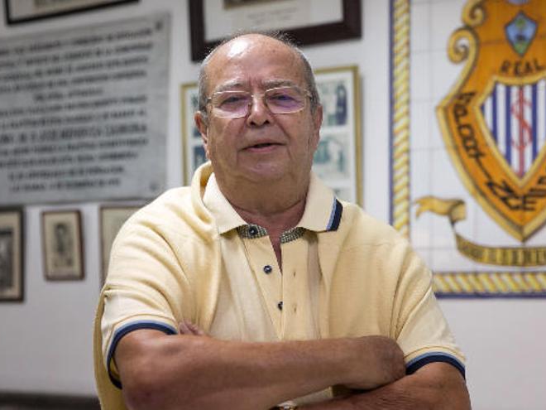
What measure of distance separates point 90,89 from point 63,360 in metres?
1.03

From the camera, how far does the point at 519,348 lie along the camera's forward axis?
6.98 feet

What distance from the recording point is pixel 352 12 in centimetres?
232

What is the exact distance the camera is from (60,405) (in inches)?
105

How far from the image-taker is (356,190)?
232 cm

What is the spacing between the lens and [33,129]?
2.85 meters

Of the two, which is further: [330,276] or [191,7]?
[191,7]

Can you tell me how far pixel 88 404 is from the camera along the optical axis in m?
2.62

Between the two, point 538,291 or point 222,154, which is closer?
point 222,154

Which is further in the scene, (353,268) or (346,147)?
(346,147)

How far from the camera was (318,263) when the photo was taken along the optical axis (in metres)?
1.52

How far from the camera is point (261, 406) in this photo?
1.26 m

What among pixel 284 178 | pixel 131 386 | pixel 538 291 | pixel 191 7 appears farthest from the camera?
pixel 191 7

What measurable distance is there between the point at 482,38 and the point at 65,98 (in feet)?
5.15

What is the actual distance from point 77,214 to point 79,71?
1.81ft

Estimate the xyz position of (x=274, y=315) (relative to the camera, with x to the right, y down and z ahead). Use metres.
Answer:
(0.00, 0.22, 1.44)

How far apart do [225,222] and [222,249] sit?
58 mm

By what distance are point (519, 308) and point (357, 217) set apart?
0.78 metres

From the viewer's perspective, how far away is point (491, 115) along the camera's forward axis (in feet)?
7.13

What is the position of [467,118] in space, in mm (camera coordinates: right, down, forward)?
(595, -263, 2200)

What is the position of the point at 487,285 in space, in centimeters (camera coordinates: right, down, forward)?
(64, 24, 216)

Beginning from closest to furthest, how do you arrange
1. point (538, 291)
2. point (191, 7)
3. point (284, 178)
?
point (284, 178), point (538, 291), point (191, 7)

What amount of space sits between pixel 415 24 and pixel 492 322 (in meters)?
0.95
